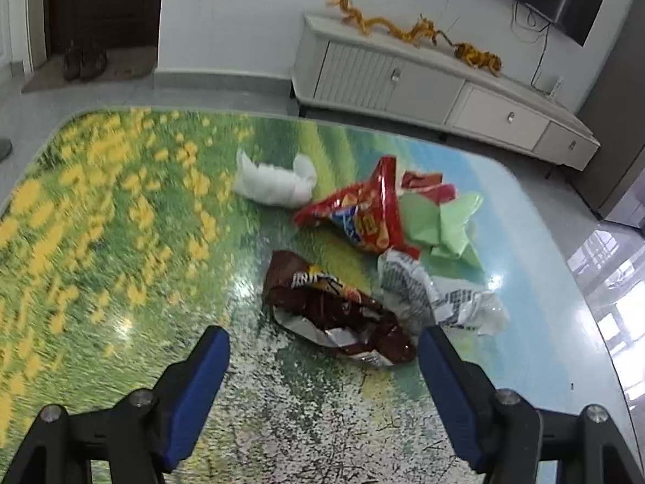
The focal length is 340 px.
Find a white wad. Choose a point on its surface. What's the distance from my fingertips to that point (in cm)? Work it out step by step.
Where the fingertips would meet: at (323, 328), depth ≈ 13.1 cm
White wad: at (275, 185), depth ≈ 24.5 cm
Ahead = object depth - fingertip depth = 24.5 - 13.1 = 11.4 cm
Right of the fingertips ≈ -3.6 cm
Down from the fingertips ≈ -7.6 cm
Straight-line distance = sqrt(ahead^2 + right^2 + down^2) = sqrt(11.4^2 + (-3.6)^2 + (-7.6)^2) = 14.2 cm
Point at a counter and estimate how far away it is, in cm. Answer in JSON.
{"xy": [56, 289], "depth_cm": 16.9}
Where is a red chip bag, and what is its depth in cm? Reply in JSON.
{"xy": [362, 217], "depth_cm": 22.0}
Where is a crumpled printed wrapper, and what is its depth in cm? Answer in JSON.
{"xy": [433, 293], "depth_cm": 17.9}
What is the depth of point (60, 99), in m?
1.075
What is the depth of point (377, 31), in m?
1.139
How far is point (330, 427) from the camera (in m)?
0.164
